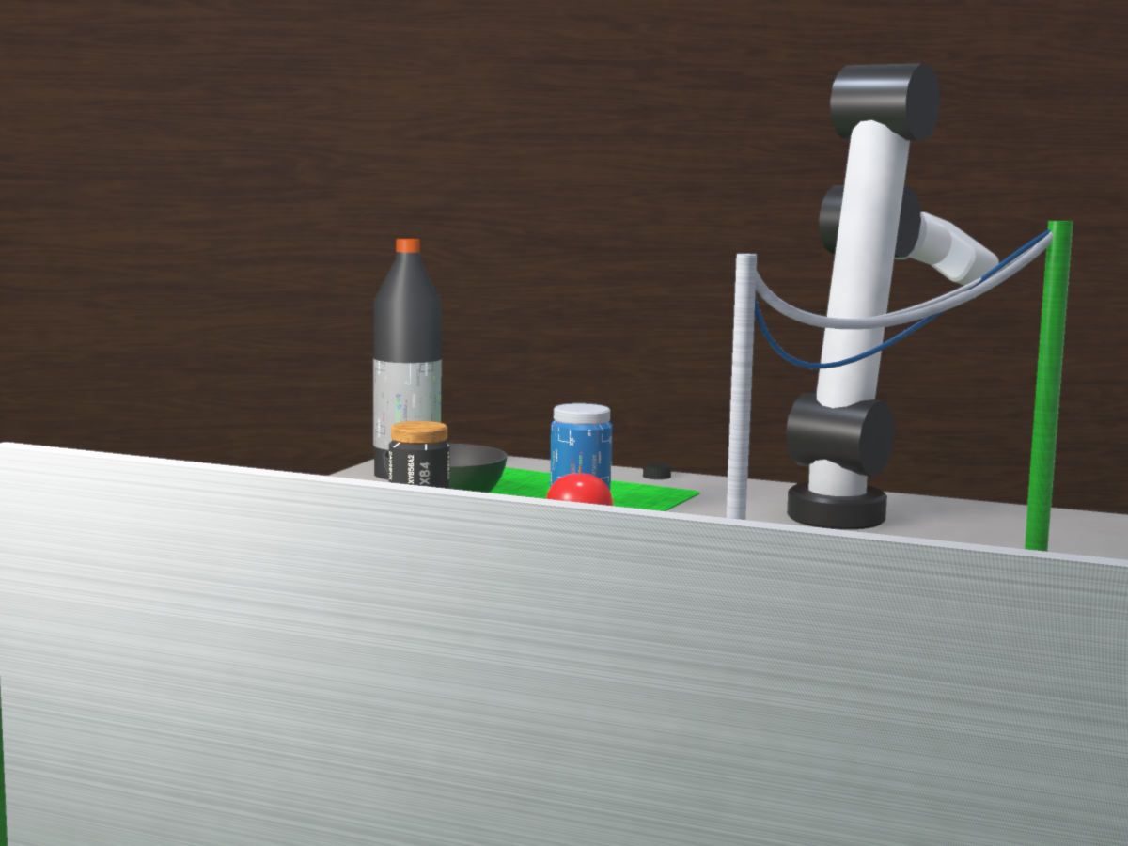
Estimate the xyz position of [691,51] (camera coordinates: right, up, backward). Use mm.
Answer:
(363, 1060, -4327)

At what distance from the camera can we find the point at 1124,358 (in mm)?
4696

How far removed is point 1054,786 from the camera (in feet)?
3.65

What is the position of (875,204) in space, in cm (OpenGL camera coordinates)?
(36.0, 25.3, -175.5)

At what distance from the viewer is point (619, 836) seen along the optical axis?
1246 millimetres

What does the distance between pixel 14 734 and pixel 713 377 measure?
322.0 cm

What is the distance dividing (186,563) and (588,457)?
1.777 ft

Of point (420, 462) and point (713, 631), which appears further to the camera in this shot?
point (420, 462)

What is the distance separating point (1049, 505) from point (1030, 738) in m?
0.45

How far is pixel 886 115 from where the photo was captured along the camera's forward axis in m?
1.74

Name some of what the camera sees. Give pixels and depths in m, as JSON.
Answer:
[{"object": "cap", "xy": [657, 471], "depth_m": 2.017}]

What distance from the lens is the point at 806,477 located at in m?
4.60

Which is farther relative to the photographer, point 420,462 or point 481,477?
point 481,477

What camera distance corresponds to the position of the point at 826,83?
4.40 meters

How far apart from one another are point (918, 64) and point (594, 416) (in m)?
0.55

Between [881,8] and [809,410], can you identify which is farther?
[881,8]

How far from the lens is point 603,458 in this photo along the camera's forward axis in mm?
1760

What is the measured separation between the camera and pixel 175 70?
412.0cm
